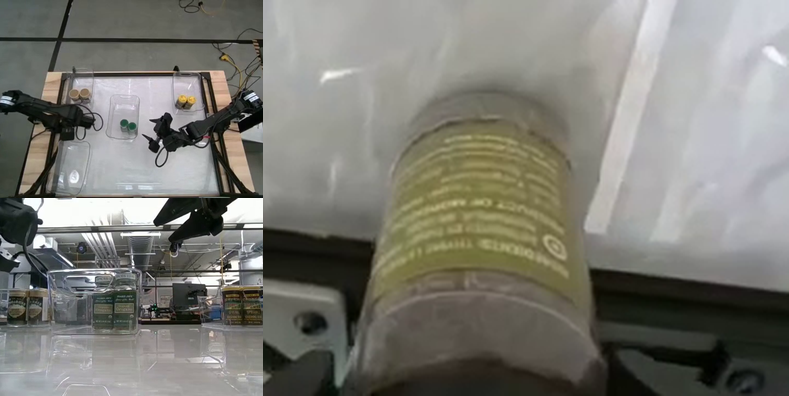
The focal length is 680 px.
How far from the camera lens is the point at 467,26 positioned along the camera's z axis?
15.6cm

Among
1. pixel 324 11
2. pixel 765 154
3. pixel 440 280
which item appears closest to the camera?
pixel 440 280

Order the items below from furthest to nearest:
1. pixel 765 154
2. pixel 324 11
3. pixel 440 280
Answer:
1. pixel 765 154
2. pixel 324 11
3. pixel 440 280

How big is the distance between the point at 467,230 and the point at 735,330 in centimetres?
10.8

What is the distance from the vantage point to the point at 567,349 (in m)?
0.099

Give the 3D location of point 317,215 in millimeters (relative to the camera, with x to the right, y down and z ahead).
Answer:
(-60, 5, 189)

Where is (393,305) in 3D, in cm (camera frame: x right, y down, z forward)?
(-2.1, 1.7, 10.4)

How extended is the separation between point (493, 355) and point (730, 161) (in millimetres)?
104

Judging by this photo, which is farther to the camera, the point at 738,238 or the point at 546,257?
the point at 738,238

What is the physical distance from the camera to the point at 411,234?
0.118 metres

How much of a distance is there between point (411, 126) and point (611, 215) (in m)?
0.060

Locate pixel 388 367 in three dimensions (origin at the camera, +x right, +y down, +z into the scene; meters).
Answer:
(-0.020, 0.024, 0.093)

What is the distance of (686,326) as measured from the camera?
19.3 centimetres

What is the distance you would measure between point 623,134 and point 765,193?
41mm

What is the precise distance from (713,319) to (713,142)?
52 millimetres

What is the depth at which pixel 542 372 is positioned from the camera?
0.305 ft

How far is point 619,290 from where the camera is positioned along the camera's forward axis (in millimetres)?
198

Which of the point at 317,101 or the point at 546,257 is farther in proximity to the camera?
the point at 317,101

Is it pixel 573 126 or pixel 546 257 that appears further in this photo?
pixel 573 126

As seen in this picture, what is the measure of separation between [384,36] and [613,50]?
52 mm

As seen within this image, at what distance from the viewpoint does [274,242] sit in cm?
18.8

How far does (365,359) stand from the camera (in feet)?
0.325

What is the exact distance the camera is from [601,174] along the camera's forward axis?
0.594 ft
